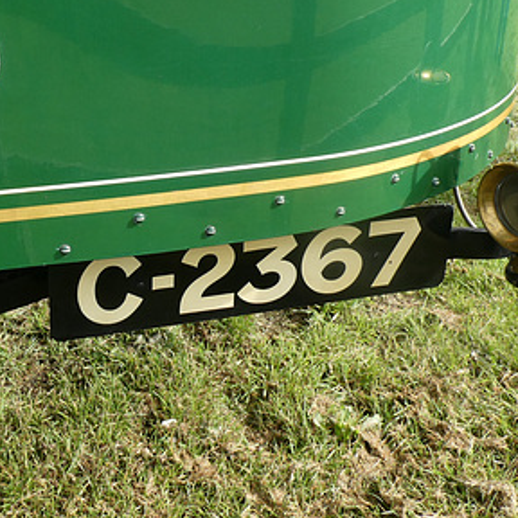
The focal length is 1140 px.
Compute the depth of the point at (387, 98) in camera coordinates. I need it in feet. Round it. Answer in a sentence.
Its depth is about 4 feet.
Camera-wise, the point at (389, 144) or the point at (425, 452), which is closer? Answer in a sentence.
The point at (389, 144) is the nearer one.
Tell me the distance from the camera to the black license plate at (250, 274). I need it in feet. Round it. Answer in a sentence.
That's 4 feet.
